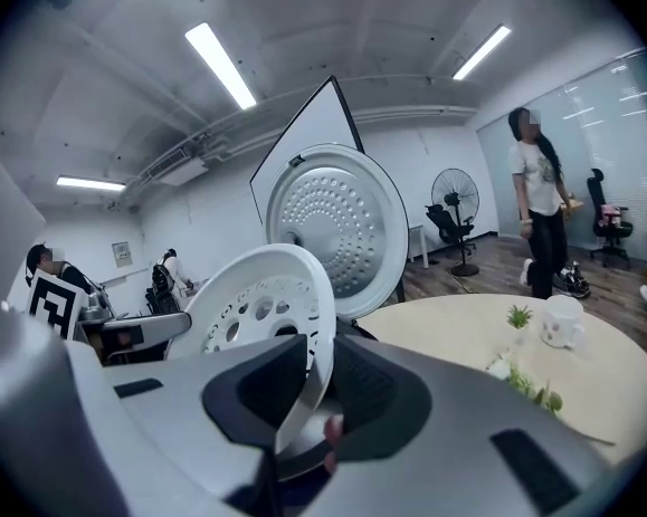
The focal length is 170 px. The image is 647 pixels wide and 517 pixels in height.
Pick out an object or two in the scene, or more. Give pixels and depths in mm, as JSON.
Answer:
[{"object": "tray", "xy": [257, 302], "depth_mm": 169}]

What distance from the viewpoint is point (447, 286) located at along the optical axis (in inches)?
71.33

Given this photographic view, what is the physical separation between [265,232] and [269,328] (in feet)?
0.711

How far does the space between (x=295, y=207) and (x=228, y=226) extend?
3323mm

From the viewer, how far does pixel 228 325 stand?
0.169m

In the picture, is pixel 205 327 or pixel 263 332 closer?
pixel 263 332

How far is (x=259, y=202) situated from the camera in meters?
1.359

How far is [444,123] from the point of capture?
2498 millimetres

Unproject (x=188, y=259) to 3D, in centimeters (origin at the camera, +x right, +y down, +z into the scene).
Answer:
(-300.4, 4.1, 314.9)

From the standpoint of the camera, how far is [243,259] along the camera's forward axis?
0.575 ft

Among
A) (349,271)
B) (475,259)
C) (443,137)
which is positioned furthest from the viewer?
(443,137)

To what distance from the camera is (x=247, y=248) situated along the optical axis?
3062 mm

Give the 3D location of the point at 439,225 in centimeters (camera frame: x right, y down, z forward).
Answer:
(202.7, -57.5, 257.1)

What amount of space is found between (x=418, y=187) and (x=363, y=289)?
3373 mm

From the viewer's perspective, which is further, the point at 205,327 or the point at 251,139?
the point at 251,139

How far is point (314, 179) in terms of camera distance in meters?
0.237

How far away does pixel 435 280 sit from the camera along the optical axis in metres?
2.057

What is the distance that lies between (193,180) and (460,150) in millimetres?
5706
